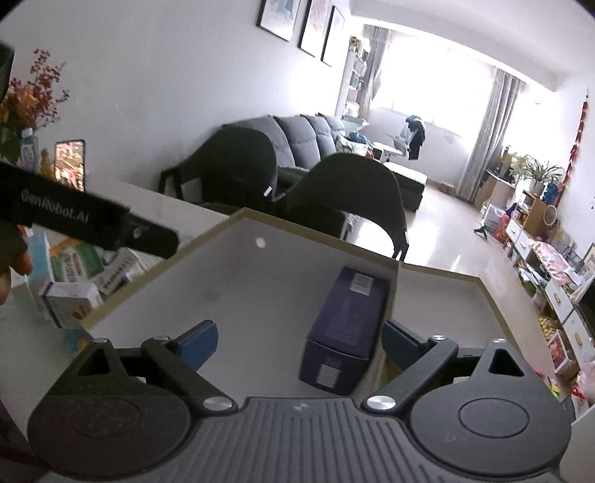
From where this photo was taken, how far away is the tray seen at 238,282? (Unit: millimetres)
429 millimetres
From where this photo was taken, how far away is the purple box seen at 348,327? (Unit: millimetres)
288 millimetres
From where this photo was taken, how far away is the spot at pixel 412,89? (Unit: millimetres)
3553 millimetres
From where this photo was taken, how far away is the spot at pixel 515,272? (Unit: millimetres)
2273 millimetres
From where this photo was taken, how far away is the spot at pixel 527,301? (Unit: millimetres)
1874 millimetres
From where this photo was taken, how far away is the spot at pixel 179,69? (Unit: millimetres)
900 millimetres
